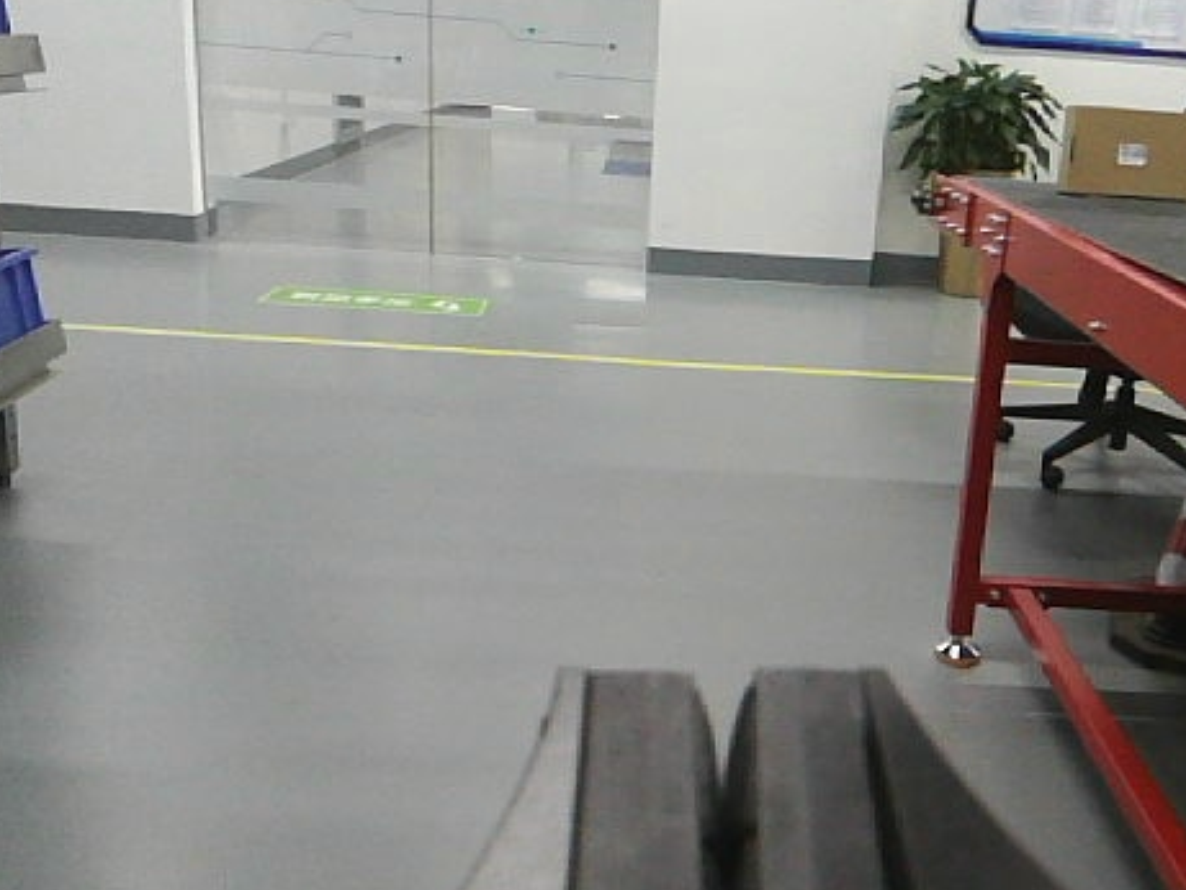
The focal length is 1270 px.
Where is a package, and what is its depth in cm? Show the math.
Location: (1120, 150)
Opposite edges: (1128, 194), (1134, 112)
Apparent size = √((1134 - 1128)² + (194 - 112)²) = 82 px
True size ≈ 14.3 cm
Distance = focal length × true size / apparent size = 1270 × 14.3 / 82 = 221.5 cm
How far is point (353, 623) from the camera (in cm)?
217.9
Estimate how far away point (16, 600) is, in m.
2.175
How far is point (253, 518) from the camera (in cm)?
258.4
